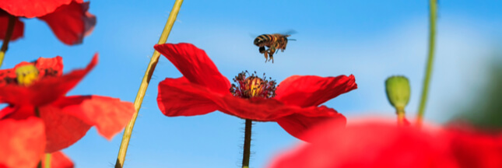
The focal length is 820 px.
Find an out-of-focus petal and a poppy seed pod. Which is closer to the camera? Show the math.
Out-of-focus petal: at (98, 112), depth ≈ 34.8 cm
Poppy seed pod: at (398, 91), depth ≈ 30.5 cm
Depths: 30.5 < 34.8
Answer: poppy seed pod
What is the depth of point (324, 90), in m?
0.464
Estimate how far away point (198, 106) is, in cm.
47.2
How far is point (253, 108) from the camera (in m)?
0.421
